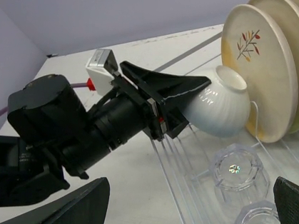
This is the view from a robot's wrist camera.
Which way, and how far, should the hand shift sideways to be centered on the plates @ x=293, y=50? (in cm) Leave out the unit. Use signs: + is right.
12.8

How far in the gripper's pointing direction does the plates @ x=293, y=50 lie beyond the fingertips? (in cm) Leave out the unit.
22.7

